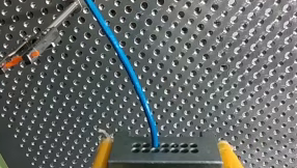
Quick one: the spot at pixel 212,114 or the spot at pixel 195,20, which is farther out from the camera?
spot at pixel 212,114
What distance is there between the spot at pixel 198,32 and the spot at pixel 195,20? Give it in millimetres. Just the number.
16
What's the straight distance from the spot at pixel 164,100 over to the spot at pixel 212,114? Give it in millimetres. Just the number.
73
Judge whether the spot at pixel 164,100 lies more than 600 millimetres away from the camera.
no
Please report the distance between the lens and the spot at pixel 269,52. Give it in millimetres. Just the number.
391
